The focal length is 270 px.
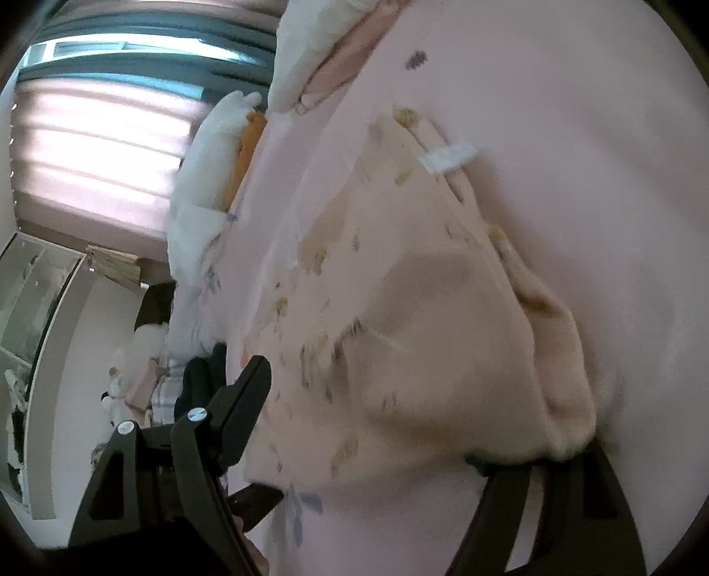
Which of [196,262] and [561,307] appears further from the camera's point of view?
[196,262]

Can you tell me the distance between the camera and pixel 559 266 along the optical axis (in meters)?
0.071

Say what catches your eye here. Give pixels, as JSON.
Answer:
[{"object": "white label", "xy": [447, 157]}, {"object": "white cabinet", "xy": [36, 310]}]

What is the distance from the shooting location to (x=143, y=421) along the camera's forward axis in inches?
30.30

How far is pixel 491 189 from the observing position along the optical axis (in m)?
0.100

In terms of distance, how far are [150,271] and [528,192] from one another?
75.84 inches

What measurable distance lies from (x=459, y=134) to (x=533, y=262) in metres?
0.086

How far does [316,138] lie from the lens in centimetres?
34.0

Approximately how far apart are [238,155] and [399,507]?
68.8cm

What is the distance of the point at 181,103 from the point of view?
0.825 metres

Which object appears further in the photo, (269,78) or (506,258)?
(269,78)

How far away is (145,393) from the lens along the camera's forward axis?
0.789 meters

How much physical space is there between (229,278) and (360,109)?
519 mm

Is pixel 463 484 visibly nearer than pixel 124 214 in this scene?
Yes

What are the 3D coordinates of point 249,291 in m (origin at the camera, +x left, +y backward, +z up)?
(0.221, -0.549, 0.000)

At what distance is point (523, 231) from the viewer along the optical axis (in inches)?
3.35

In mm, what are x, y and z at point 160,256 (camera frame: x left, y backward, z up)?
(1208, -1389, 215)

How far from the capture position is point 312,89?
12.03 inches
